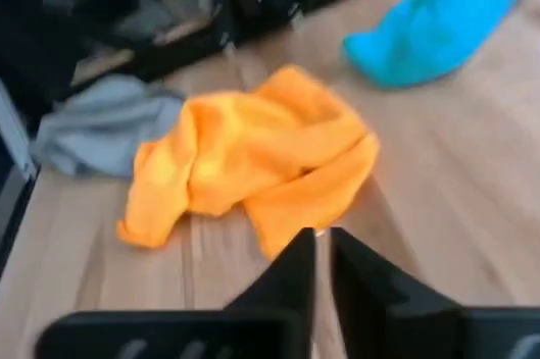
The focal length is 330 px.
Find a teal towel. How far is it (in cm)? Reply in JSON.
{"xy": [422, 37], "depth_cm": 35.2}
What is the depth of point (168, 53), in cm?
49.2
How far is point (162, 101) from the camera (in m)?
0.436
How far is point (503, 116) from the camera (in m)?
0.289
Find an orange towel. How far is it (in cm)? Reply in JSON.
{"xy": [257, 153], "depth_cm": 31.3}
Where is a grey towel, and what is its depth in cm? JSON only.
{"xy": [104, 121], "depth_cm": 42.1}
